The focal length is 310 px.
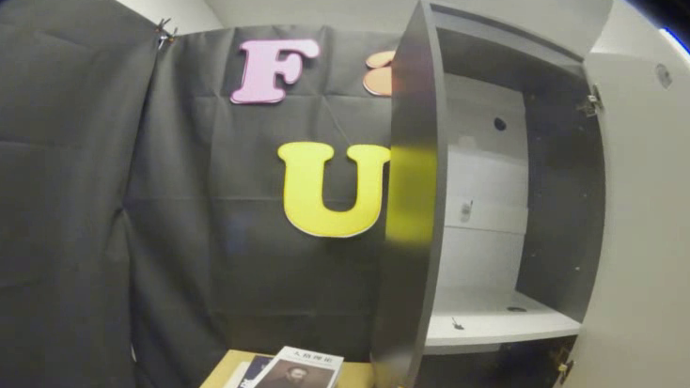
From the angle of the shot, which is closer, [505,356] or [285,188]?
[505,356]

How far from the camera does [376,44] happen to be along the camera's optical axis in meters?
1.072

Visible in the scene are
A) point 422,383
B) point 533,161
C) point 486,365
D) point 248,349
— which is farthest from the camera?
point 248,349

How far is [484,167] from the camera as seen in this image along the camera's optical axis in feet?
2.421

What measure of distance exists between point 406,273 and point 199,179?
72.7 cm

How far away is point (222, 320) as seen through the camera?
83.2 centimetres

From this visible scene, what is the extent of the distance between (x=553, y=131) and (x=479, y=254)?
428mm

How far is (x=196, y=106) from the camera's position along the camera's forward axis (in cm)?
93.0

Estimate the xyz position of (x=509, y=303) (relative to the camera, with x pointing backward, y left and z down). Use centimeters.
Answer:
(-58.0, -39.4, 26.4)

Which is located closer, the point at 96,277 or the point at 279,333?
the point at 96,277

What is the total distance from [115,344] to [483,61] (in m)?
1.342

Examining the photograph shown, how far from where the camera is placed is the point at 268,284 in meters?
0.859

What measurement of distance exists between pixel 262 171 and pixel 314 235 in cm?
28.0

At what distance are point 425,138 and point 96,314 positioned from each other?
97.0 cm

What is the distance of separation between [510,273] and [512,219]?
0.553ft

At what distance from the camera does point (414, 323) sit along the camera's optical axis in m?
0.407

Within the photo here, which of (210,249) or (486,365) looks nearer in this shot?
(486,365)

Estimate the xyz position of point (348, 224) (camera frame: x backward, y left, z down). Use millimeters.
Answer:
(-896, -10, 101)

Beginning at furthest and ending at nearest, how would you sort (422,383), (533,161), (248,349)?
(248,349), (533,161), (422,383)

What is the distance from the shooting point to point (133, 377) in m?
0.620

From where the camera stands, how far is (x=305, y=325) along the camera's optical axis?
0.857m

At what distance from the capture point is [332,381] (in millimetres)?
553

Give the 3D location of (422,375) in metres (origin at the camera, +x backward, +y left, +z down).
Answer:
(-0.556, -0.194, 0.458)
